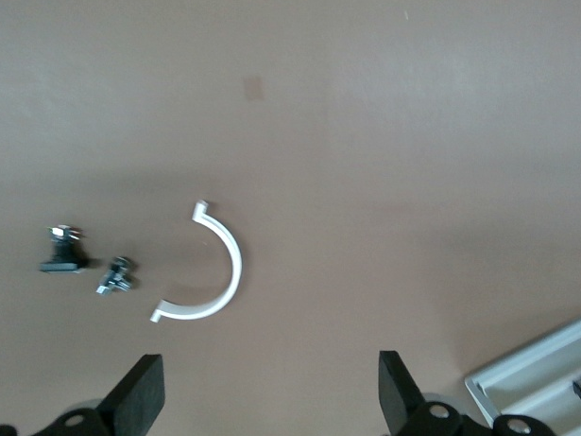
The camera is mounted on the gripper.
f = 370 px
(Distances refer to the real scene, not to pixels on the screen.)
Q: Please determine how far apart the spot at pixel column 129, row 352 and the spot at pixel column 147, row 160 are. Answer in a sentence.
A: The straight-line distance between the spot at pixel column 129, row 352 and the spot at pixel column 147, row 160 is 11.9 inches.
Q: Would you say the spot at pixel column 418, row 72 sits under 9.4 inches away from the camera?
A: No.
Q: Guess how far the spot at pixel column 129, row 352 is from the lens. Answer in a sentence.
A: From where the picture was taken, the spot at pixel column 129, row 352 is about 22.4 inches away.
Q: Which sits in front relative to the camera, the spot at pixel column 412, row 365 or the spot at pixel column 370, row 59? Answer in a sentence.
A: Between the spot at pixel column 370, row 59 and the spot at pixel column 412, row 365, the nearer to the camera turns out to be the spot at pixel column 370, row 59.
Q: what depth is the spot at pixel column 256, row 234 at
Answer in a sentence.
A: From where the picture was taken, the spot at pixel column 256, row 234 is about 20.7 inches away.
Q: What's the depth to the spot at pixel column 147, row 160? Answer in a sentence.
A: From the viewpoint of this photo, the spot at pixel column 147, row 160 is 19.6 inches away.
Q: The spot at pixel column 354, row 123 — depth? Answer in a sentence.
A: The distance between the lens and the spot at pixel column 354, row 123 is 19.3 inches.
